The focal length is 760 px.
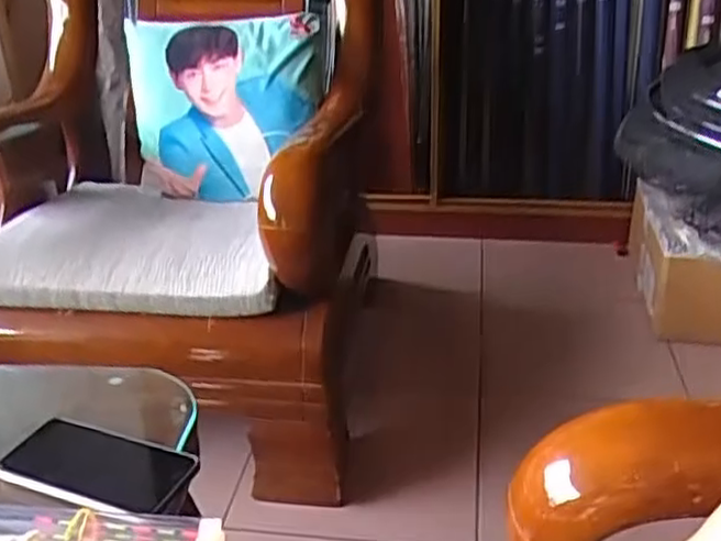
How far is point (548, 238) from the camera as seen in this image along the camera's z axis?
2.078 m

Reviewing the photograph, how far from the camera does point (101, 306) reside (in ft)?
3.876

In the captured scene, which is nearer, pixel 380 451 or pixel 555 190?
pixel 380 451

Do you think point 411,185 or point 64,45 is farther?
point 411,185

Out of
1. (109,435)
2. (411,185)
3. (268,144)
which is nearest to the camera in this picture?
(109,435)

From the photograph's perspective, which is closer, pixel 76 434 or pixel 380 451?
pixel 76 434

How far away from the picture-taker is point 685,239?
146.3 cm

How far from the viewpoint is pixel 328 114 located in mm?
1393

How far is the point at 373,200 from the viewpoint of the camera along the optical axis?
1.981 meters

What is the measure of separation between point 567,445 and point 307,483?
75.3 centimetres

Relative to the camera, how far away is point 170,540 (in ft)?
1.898

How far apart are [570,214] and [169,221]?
108.7 cm

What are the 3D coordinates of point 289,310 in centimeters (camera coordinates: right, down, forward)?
(-11.0, 6.3, 118.2)

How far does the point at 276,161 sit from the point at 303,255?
0.509ft

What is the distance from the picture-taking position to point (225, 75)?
148.3cm

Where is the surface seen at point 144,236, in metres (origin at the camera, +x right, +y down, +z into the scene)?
(-0.422, -0.065, 1.492)

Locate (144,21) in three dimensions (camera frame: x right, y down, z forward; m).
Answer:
(-0.443, -0.511, 1.574)

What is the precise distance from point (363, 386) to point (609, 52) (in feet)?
3.518

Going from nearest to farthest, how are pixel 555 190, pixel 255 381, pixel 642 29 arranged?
pixel 255 381
pixel 642 29
pixel 555 190

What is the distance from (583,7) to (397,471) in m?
1.176

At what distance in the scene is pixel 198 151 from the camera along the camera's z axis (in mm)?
1482

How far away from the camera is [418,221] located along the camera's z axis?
2.048 meters

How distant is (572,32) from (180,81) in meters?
0.948
